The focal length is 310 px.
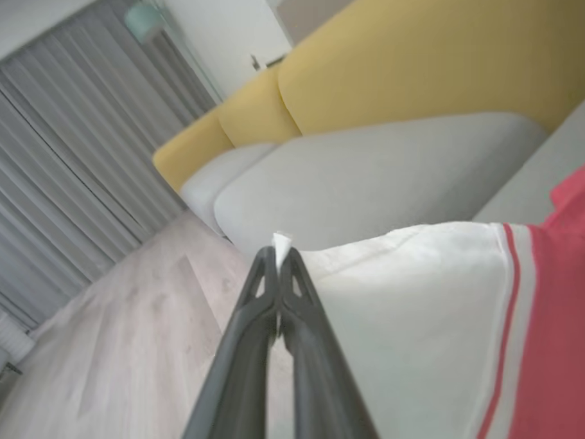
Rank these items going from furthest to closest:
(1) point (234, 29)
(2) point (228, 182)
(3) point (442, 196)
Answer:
1. (1) point (234, 29)
2. (2) point (228, 182)
3. (3) point (442, 196)

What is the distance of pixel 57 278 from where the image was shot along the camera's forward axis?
297.7cm

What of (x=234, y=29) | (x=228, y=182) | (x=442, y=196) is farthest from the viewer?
(x=234, y=29)

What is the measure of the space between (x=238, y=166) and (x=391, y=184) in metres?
1.199

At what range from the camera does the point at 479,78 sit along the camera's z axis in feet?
2.332

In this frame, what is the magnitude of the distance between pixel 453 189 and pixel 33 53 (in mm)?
3629

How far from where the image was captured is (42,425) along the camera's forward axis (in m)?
1.325

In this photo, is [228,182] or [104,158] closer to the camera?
[228,182]

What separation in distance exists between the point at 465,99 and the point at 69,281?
11.889 ft

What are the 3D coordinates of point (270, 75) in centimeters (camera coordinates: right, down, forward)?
(-11.0, -70.1, 154.1)

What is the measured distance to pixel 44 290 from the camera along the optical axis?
2938mm

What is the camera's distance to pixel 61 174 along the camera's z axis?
9.426ft

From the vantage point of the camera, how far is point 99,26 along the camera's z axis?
283.4 centimetres

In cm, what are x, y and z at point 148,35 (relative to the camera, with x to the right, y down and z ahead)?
(-122.5, -156.9, 262.3)

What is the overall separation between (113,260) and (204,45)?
89.73 inches

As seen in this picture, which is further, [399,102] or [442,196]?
[399,102]

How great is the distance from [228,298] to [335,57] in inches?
40.02

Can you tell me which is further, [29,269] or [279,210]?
[29,269]

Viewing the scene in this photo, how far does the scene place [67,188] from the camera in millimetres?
2909

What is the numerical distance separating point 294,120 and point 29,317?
3.311 meters

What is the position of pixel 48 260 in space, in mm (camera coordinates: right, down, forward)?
(-2414, 404, 2921)

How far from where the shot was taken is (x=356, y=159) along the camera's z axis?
31.15 inches

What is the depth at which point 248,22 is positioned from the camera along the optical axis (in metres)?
1.865
